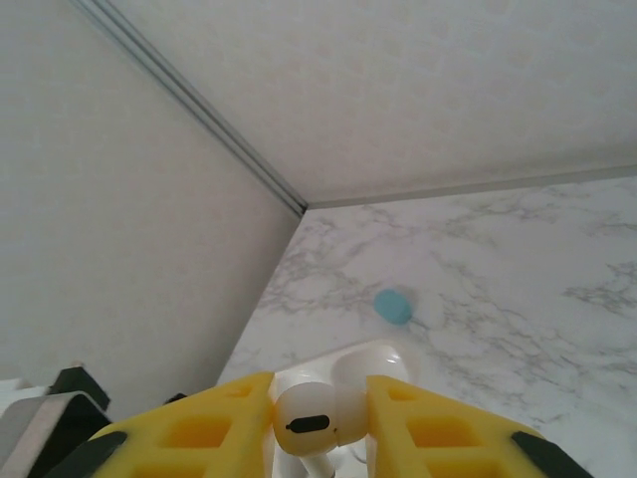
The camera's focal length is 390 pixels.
<question>Please verify whether the lens is less than 30 cm from the surface at (428, 131). Return a boolean.</question>
<answer>false</answer>
<question>How far into the scene is the surface at (44, 282), counting from the camera, in cm? Number only.</question>
<answer>60.3</answer>
<question>How much distance separates the camera from the surface at (500, 153), in cm? Number only.</question>
<answer>57.7</answer>
<question>Which is further into the scene, the surface at (423, 319) or the surface at (284, 196)?</question>
<answer>surface at (284, 196)</answer>
<question>What's the as-the-crow-flies distance from the surface at (348, 49) to the surface at (428, 131), in cm? Number only.</question>
<answer>17.2</answer>
<question>From the camera's point of view, is the surface at (348, 49) more than 40 cm away? Return a boolean.</question>
<answer>true</answer>
<question>Based on this photo, what's the distance between the surface at (44, 282) and the surface at (423, 319), in cm? Number only.</question>
<answer>57.6</answer>
